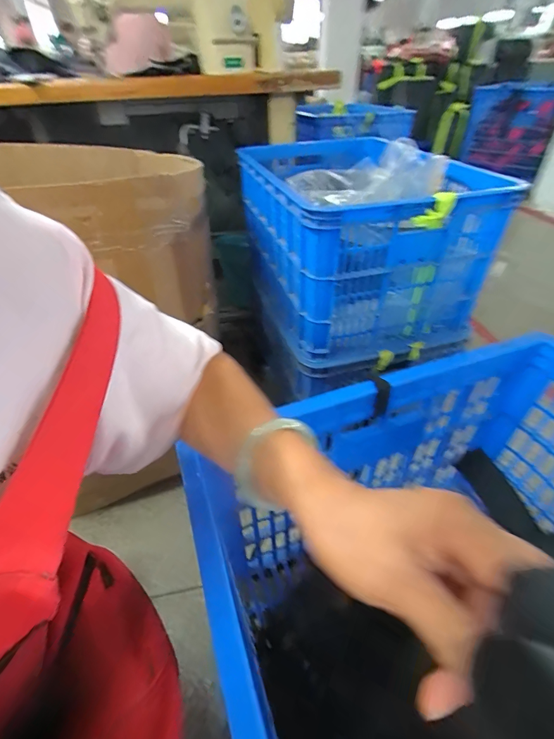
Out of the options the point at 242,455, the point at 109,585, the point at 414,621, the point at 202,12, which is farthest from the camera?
the point at 202,12

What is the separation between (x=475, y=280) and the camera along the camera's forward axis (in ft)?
2.333

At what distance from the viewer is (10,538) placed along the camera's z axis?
163mm

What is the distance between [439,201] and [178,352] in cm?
50.3

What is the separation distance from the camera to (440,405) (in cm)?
60.0

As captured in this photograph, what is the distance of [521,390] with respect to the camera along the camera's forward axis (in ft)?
2.060

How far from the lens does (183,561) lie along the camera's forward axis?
0.740m

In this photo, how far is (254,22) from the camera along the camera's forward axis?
946 millimetres

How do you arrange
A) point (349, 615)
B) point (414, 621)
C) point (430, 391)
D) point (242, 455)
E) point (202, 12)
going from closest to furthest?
point (414, 621) → point (242, 455) → point (430, 391) → point (349, 615) → point (202, 12)

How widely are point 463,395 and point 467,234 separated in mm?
328

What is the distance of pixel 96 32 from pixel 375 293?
0.958 metres

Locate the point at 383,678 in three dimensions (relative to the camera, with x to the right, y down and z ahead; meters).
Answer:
(0.164, 0.476, 0.555)

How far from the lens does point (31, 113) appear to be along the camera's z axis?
34.88 inches

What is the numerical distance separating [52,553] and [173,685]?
0.661 ft

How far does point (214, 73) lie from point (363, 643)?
1.337 m

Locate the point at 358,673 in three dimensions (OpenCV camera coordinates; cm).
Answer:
(12.6, 47.2, 55.9)

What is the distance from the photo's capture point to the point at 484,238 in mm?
705

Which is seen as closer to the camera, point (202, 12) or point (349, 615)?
point (349, 615)

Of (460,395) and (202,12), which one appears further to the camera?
(202,12)

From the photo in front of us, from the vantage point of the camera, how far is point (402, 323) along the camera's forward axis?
2.458 ft

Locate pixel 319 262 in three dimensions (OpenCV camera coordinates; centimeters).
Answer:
(7.3, -18.4, 61.6)

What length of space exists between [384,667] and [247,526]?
11.91 inches
